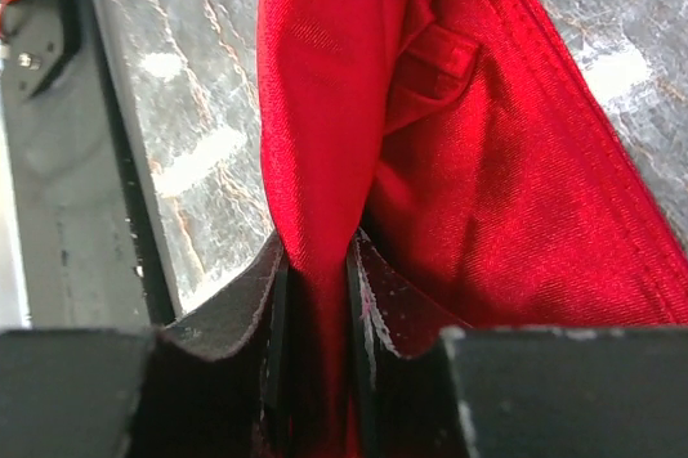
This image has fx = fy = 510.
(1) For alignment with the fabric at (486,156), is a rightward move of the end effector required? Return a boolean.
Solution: True
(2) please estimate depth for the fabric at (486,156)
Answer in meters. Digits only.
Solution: 0.126
